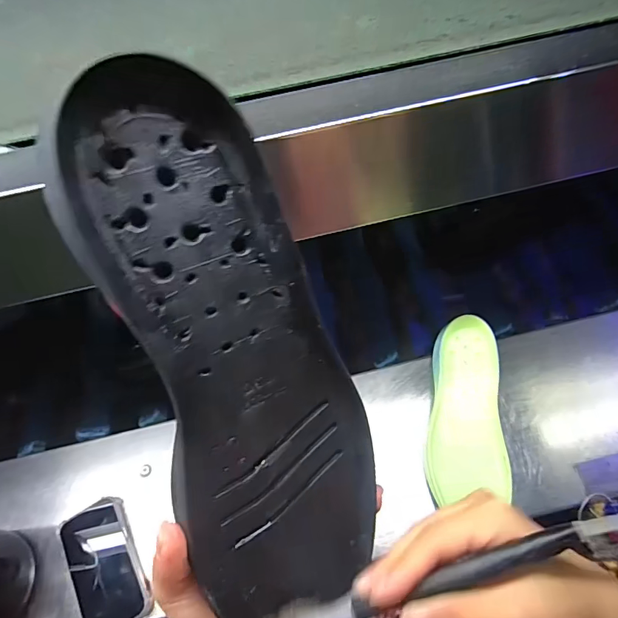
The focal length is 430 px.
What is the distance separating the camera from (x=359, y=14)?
34.2 cm

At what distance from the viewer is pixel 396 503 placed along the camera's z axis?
1.790 feet

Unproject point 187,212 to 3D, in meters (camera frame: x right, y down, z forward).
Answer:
(-0.055, -0.043, 0.201)

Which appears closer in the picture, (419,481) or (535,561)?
(535,561)

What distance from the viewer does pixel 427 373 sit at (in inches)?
23.70

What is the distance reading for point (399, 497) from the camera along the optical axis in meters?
0.548

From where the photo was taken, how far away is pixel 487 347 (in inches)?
22.68

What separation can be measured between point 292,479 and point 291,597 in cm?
6.7

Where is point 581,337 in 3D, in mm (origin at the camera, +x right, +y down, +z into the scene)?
(404, 43, 593)

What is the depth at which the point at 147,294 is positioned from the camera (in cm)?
19.7

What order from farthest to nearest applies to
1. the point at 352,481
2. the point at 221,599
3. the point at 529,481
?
the point at 529,481 > the point at 352,481 > the point at 221,599

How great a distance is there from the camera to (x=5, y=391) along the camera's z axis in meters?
0.793

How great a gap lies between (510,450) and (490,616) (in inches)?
15.50

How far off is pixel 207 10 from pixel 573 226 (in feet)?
2.347

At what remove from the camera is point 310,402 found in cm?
24.3

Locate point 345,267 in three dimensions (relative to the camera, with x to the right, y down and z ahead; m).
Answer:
(0.069, -0.074, 0.782)

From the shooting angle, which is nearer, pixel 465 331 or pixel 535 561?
pixel 535 561

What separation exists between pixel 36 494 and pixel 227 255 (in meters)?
0.592

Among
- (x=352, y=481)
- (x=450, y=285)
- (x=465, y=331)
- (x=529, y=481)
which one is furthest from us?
(x=450, y=285)

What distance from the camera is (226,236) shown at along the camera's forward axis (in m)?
0.209

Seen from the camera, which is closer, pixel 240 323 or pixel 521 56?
pixel 240 323

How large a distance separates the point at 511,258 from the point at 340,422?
0.607 metres

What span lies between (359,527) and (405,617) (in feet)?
0.194
